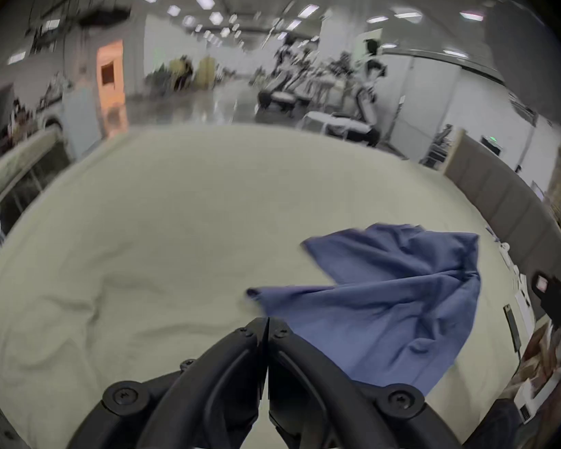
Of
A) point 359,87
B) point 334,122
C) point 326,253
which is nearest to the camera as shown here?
point 326,253

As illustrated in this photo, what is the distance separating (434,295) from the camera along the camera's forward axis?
8.33 inches

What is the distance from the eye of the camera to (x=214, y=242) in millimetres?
286

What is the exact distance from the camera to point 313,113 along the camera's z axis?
1.41 metres

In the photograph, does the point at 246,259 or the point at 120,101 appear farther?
the point at 120,101

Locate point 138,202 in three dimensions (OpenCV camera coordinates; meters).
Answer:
(-0.286, -0.050, 0.323)

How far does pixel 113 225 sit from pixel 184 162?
266mm

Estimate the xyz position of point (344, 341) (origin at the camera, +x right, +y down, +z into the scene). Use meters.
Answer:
(0.073, 0.127, 0.182)

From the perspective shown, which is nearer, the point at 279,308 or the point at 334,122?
the point at 279,308

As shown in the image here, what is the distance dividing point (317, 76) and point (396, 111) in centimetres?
215.9

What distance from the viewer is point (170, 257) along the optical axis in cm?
24.9

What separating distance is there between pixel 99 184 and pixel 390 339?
67.4 centimetres

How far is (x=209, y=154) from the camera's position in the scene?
51.6 centimetres

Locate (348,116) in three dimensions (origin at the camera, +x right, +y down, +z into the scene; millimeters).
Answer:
(946, -1487, 2327)

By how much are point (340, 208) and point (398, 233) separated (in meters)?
0.13

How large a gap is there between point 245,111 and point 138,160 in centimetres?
335.0

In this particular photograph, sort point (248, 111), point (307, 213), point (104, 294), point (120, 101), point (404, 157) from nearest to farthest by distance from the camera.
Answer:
1. point (104, 294)
2. point (307, 213)
3. point (404, 157)
4. point (248, 111)
5. point (120, 101)

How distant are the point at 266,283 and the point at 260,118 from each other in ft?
10.43

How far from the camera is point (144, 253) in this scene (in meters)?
0.24

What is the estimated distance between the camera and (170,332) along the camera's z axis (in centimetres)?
17.4

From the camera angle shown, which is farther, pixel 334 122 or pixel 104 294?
pixel 334 122

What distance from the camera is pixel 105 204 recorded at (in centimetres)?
30.3

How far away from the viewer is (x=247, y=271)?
258mm
